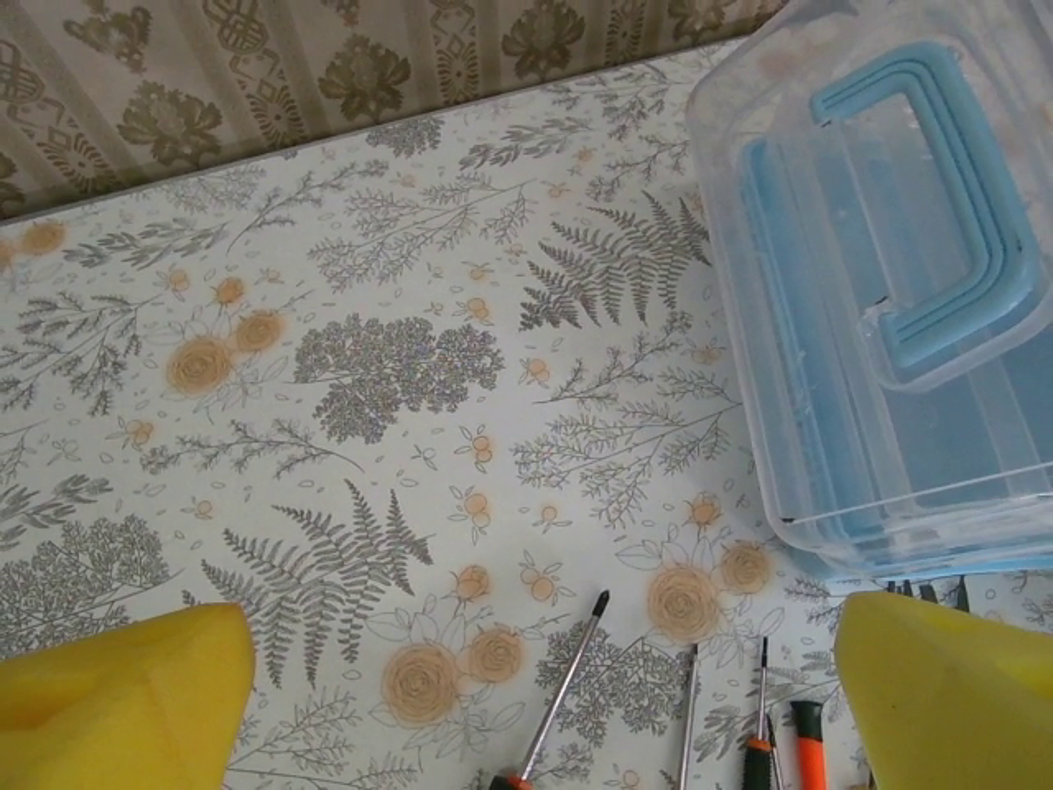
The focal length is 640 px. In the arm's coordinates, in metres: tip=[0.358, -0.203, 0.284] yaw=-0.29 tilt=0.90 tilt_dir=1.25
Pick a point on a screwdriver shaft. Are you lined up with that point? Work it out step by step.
Screwdriver shaft: at (568, 682)
Going straight down, the gripper lands at: (523, 681)
Offset right in the image ≈ 0.024 m
Offset up in the image ≈ -0.001 m
Image right, in the arm's axes = (cos(yaw), sin(yaw)) = (cos(-0.29), sin(-0.29)) = (0.958, -0.286)
Image up, in the arm's axes = (-sin(yaw), cos(yaw)) = (0.286, 0.958)
Move = offset right × image right + offset up × image up = 0.024 × (0.958, -0.286) + (-0.001) × (0.286, 0.958) = (0.023, -0.008) m
Goal = tip + move = (0.358, -0.203) + (0.023, -0.008) = (0.381, -0.211) m
Length of the move = √(0.023² + (-0.008)²) = 0.024 m
Lined up (within 0.02 m)? 0.024 ≥ 0.02, so no
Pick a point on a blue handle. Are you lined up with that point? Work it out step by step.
Blue handle: at (984, 206)
Going straight down, the gripper lands at: (523, 681)
Offset right in the image ≈ 0.176 m
Offset up in the image ≈ 0.161 m
Image right, in the arm's axes = (cos(yaw), sin(yaw)) = (cos(-0.29), sin(-0.29)) = (0.958, -0.286)
Image up, in the arm's axes = (-sin(yaw), cos(yaw)) = (0.286, 0.958)
Move = offset right × image right + offset up × image up = 0.176 × (0.958, -0.286) + 0.161 × (0.286, 0.958) = (0.215, 0.104) m
Goal = tip + move = (0.358, -0.203) + (0.215, 0.104) = (0.573, -0.099) m
Length of the move = √(0.215² + 0.104²) = 0.239 m
Lined up (within 0.02 m)? 0.239 ≥ 0.02, so no
